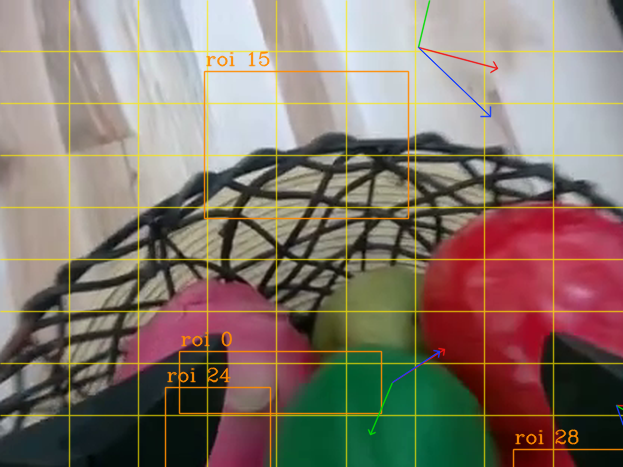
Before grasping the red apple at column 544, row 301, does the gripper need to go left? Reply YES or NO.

NO.

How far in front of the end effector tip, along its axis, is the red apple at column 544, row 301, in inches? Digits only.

0.9

